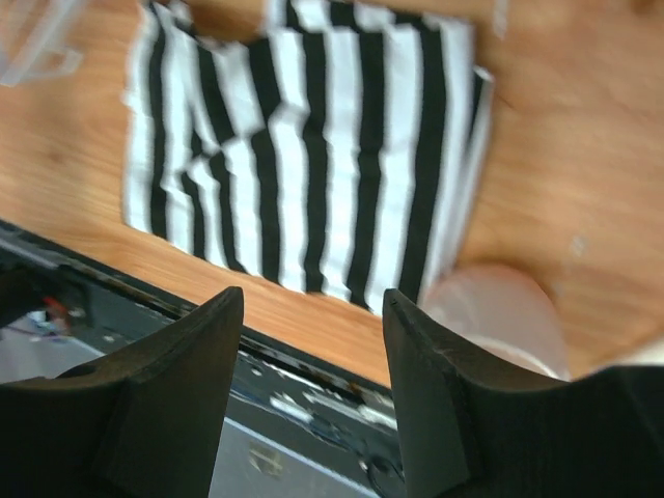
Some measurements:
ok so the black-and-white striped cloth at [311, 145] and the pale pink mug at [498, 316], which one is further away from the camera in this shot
the black-and-white striped cloth
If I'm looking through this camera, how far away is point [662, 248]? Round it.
roughly 23cm
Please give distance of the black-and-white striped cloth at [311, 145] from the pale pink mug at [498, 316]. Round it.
roughly 16cm
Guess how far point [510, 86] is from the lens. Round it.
roughly 22cm
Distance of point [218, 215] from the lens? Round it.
roughly 33cm
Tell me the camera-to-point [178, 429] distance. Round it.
roughly 9cm
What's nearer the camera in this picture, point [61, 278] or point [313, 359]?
point [313, 359]
